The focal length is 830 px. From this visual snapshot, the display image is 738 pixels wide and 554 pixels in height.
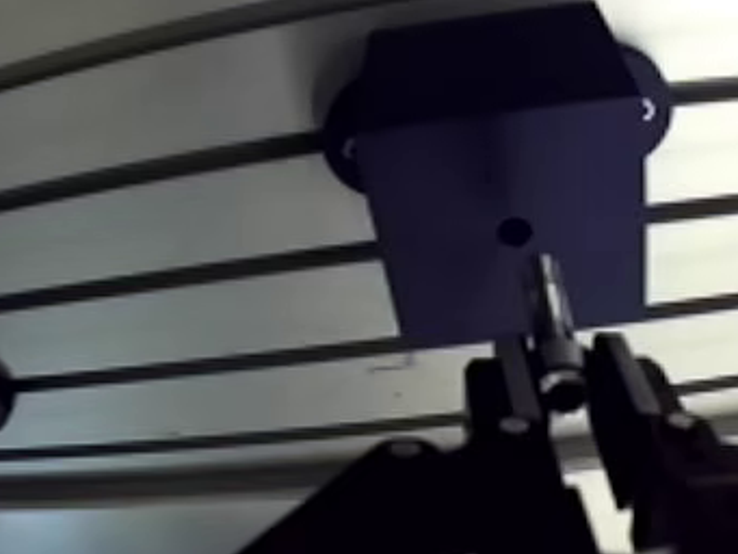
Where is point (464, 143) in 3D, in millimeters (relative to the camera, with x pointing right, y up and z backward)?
(24, 34, -208)

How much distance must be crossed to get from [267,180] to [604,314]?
131 millimetres

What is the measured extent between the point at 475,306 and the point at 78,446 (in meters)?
0.266

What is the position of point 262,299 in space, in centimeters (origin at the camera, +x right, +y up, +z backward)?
(-4.3, -0.9, -33.7)

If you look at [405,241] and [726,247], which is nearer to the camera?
[405,241]

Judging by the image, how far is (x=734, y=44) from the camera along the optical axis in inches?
10.02

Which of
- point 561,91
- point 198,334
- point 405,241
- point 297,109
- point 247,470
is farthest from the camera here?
point 247,470

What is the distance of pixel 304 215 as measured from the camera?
310mm

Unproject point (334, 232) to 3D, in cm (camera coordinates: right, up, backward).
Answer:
(-1.3, 1.7, -31.4)

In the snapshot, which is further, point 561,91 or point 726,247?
point 726,247

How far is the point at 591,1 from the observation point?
9.83 inches

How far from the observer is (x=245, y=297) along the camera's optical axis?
13.24 inches

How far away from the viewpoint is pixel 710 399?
1.192 ft

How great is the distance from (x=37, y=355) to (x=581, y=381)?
0.284 metres

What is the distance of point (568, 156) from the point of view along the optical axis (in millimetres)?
208

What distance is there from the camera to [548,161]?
0.209 m

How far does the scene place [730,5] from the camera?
24.6 centimetres

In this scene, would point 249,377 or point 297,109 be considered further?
point 249,377

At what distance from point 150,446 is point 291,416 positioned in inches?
3.27

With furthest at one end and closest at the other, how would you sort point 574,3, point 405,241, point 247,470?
1. point 247,470
2. point 574,3
3. point 405,241

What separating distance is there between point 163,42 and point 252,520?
0.826 feet

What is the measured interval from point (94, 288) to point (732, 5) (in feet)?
0.901

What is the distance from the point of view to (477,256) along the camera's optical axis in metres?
0.229
